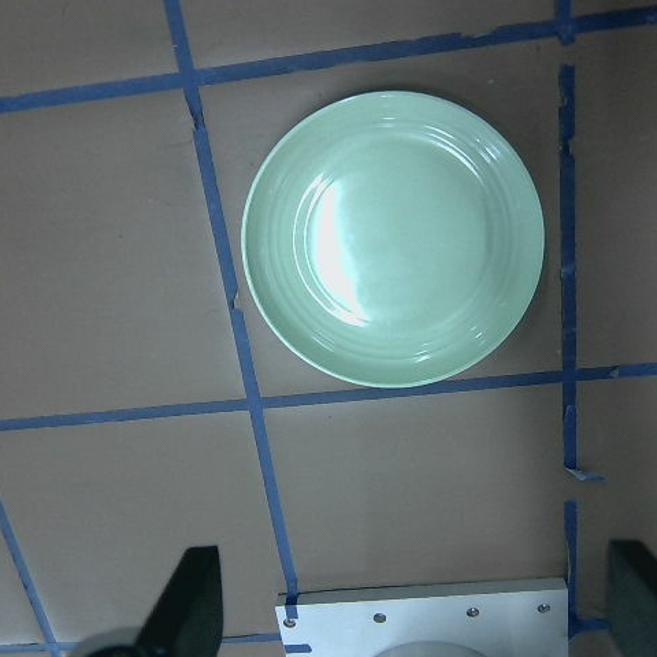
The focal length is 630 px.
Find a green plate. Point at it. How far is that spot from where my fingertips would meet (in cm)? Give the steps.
Where the fingertips would meet: at (408, 558), depth ~ 16.0 cm
Green plate: at (394, 237), depth ~ 43.8 cm
Ahead = object depth - fingertip depth = 43.8 - 16.0 = 27.8 cm
Right of the fingertips ~ 1.1 cm
Down from the fingertips ~ -12.1 cm
Straight-line distance = sqrt(ahead**2 + right**2 + down**2) = sqrt(27.8**2 + 1.1**2 + (-12.1)**2) = 30.3 cm
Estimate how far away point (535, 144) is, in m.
0.414
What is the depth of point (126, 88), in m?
0.414
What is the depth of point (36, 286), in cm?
46.9
